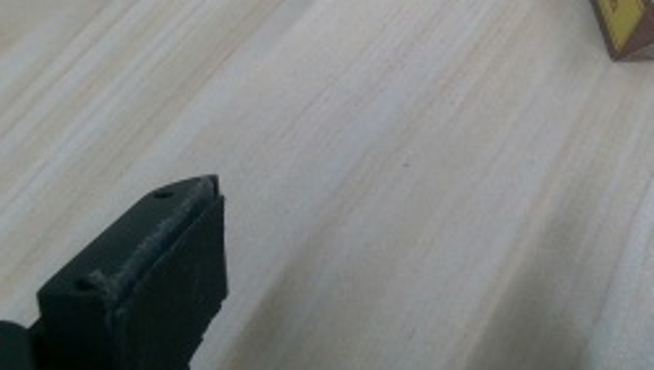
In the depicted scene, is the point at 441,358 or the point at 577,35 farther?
the point at 577,35

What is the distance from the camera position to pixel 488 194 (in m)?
0.128

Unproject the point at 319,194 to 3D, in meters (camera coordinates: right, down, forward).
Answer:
(-0.001, 0.002, 0.131)

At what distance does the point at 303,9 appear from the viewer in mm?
152

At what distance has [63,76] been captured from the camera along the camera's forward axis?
14.7cm

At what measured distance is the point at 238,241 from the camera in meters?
0.128

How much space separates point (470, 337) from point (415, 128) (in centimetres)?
5.0

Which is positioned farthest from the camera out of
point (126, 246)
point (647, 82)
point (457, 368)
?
point (647, 82)

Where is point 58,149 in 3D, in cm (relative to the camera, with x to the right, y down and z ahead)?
(-6.2, -0.8, 13.9)

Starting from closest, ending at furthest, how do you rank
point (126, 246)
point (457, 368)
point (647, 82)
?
point (126, 246)
point (457, 368)
point (647, 82)

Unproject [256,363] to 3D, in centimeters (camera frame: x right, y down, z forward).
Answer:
(-1.4, 3.6, 11.7)

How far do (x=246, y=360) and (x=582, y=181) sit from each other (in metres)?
0.085

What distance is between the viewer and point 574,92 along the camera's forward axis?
138mm

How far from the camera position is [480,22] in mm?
148

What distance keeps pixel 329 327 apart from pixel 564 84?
8.4 cm

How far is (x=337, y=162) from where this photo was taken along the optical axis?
0.134 metres

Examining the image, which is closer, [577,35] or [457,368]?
[457,368]

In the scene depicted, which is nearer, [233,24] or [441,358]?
[441,358]

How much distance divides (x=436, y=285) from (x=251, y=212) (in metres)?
0.044

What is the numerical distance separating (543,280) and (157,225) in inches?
3.23

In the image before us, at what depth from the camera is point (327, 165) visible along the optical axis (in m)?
0.133

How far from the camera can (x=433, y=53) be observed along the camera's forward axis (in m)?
0.144
